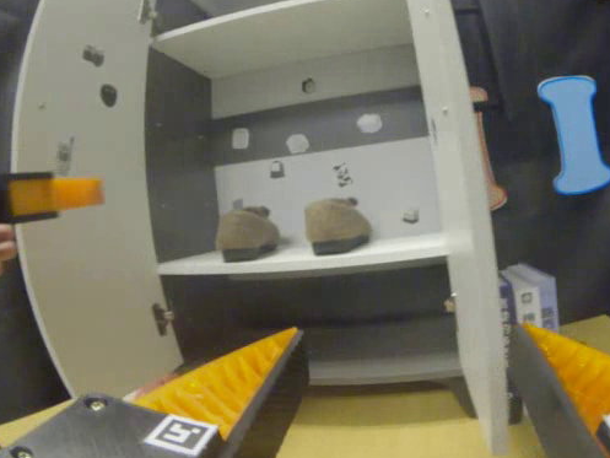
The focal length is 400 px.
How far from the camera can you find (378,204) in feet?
2.62

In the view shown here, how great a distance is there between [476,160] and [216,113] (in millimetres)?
740

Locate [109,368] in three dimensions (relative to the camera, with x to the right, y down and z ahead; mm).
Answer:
(-287, 231, 479)

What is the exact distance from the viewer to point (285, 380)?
0.13 meters

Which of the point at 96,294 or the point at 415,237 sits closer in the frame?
the point at 96,294

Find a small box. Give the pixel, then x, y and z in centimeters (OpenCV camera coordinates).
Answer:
[529, 294], at (30.5, 11.5, 47.9)

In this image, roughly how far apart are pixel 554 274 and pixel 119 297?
0.88 meters

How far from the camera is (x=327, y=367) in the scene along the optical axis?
63.8cm

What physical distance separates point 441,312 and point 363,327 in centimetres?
17.3

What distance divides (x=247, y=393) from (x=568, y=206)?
877 millimetres

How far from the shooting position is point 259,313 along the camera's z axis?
892 mm

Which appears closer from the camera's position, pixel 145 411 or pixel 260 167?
pixel 145 411

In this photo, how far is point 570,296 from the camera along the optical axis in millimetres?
774

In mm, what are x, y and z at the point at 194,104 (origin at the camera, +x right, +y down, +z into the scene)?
(-253, -291, 797)

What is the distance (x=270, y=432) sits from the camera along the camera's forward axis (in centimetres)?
11.0

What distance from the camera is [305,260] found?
0.57 metres

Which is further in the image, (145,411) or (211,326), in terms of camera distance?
(211,326)

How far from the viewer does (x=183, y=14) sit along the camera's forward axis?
70.3 centimetres
